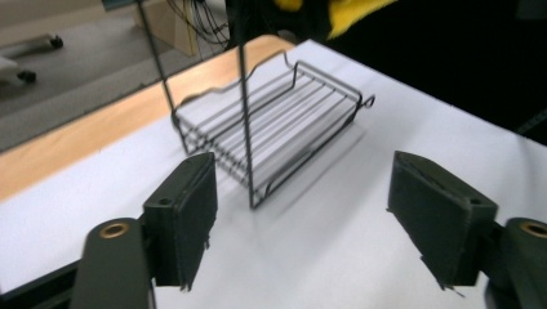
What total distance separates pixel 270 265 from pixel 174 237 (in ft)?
0.639

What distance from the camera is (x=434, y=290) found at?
0.781 feet

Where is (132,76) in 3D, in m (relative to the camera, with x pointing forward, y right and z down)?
(1.454, -0.734, -0.406)

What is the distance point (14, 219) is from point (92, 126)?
15.0 cm

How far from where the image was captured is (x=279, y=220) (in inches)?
10.82

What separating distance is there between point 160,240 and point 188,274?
0.014 m

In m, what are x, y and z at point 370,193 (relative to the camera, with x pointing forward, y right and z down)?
(0.302, 0.107, 0.043)

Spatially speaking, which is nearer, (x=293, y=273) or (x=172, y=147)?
(x=293, y=273)

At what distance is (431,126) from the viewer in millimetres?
382

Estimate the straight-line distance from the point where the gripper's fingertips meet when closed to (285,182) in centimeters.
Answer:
19.6

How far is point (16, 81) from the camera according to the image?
4.492ft

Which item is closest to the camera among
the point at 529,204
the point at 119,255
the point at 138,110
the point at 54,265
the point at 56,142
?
the point at 119,255

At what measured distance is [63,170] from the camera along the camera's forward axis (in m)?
0.299

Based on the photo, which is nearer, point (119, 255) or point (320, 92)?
point (119, 255)

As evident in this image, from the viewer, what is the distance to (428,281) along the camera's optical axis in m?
0.243

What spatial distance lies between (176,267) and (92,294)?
0.078ft

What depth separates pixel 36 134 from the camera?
1155 mm

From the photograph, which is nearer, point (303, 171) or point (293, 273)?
point (293, 273)

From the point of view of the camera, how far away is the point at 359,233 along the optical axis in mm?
270

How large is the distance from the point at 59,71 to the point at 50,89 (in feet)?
0.507

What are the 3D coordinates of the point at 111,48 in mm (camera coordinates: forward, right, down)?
(1624, -943, -622)

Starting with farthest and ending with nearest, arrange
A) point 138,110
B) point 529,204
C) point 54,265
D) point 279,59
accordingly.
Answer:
point 279,59 → point 138,110 → point 529,204 → point 54,265

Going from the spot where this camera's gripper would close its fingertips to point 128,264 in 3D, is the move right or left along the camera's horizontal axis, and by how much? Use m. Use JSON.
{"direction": "left", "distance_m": 0.039}

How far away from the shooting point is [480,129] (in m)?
0.384

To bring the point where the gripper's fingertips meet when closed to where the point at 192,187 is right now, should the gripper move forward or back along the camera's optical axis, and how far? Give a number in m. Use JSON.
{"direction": "back", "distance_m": 0.034}

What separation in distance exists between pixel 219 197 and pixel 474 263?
244 mm

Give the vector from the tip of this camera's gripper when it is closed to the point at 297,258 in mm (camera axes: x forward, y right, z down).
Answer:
(138, 12, 87)
